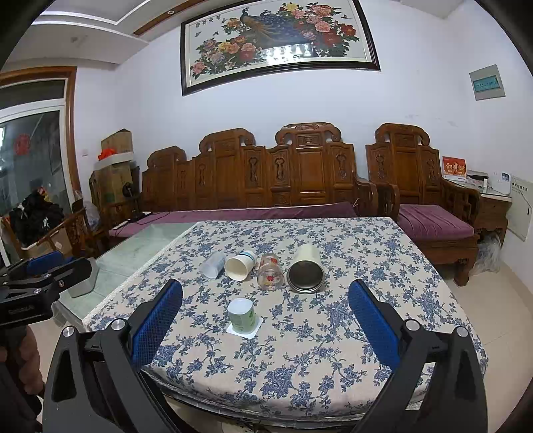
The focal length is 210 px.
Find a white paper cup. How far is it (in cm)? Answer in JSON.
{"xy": [237, 268], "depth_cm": 55.3}
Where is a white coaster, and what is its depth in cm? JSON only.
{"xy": [230, 329], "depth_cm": 38.7}
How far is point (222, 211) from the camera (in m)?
1.68
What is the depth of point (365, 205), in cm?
108.2
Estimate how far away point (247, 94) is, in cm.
151.8
